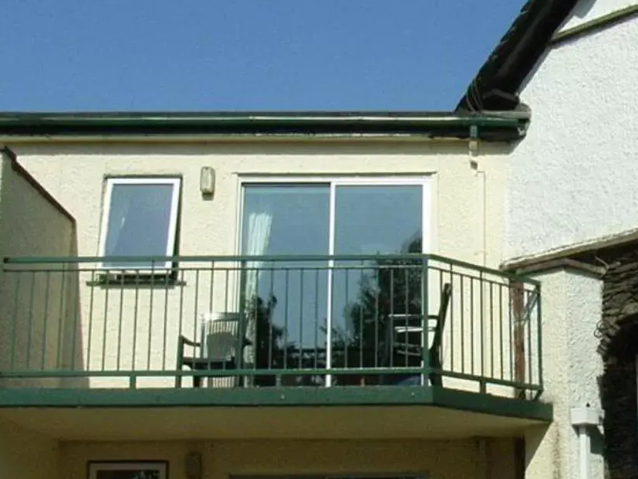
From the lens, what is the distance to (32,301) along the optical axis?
14412mm

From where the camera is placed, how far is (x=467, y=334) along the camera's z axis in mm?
14439

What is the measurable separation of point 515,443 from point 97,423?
3.93 metres

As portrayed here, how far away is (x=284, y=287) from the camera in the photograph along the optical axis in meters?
14.6

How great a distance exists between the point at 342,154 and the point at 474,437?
10.6ft

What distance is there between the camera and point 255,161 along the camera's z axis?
1593 cm

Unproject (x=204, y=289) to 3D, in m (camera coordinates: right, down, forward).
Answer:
(-1.11, 0.48, 15.23)

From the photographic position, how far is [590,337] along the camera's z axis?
545 inches

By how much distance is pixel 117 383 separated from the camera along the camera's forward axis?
1511 cm

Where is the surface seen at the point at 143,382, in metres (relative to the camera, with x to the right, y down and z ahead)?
(-1.69, 1.38, 15.18)

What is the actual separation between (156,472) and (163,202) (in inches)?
107

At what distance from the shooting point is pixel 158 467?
15302 mm

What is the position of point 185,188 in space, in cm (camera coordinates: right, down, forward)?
(-135, -52, 1588)

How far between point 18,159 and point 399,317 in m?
4.57

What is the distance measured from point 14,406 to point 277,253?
3.21 metres

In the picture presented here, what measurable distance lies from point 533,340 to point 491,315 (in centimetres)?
56

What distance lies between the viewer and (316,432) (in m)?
14.6

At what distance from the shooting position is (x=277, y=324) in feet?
47.6

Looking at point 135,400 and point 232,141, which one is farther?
point 232,141
